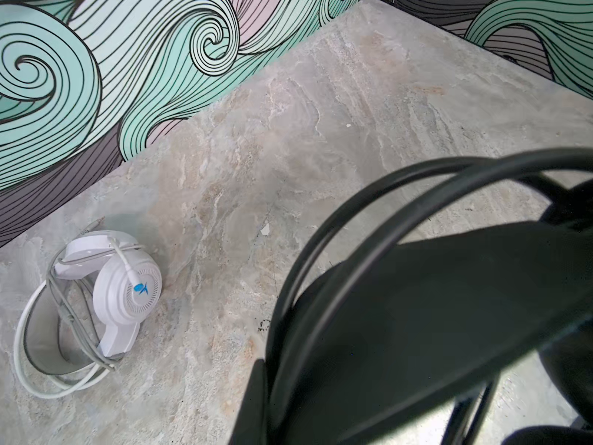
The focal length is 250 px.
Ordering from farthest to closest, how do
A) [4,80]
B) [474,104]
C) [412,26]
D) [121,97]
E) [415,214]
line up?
1. [412,26]
2. [474,104]
3. [121,97]
4. [4,80]
5. [415,214]

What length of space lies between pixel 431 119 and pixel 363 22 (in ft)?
1.01

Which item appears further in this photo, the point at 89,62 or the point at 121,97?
the point at 121,97

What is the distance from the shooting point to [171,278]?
0.38 m

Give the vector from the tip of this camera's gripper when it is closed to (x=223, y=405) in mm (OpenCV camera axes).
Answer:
(-86, 169, 220)

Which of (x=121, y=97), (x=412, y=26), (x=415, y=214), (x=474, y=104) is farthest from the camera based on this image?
(x=412, y=26)

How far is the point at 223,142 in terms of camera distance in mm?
493

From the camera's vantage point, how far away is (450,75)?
0.53 meters

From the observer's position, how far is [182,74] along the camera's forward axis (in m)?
0.49

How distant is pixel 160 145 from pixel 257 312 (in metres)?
0.38

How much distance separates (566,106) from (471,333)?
0.62 metres

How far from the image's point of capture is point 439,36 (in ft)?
1.88

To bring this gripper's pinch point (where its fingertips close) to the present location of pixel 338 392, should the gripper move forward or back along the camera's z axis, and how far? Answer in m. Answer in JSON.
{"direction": "back", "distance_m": 0.032}

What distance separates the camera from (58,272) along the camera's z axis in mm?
337

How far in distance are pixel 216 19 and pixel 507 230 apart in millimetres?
568

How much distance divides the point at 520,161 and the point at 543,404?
37.9 centimetres

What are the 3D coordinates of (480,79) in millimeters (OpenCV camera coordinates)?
(342, -251, 515)

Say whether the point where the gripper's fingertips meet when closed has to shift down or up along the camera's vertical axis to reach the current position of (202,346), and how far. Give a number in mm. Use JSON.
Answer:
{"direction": "down", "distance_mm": 112}

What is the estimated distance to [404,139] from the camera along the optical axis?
46.8 centimetres

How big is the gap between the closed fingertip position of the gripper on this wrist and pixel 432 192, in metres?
0.08

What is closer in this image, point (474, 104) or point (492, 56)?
point (474, 104)

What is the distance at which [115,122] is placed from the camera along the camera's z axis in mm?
455

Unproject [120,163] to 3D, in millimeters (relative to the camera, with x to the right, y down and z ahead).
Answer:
(-380, -118, 504)

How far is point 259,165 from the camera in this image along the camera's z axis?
0.46 meters

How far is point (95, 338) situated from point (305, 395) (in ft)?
1.45

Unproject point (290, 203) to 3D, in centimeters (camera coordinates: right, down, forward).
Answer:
(-1.3, -3.0, 42.8)

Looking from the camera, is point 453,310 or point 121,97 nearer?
point 453,310
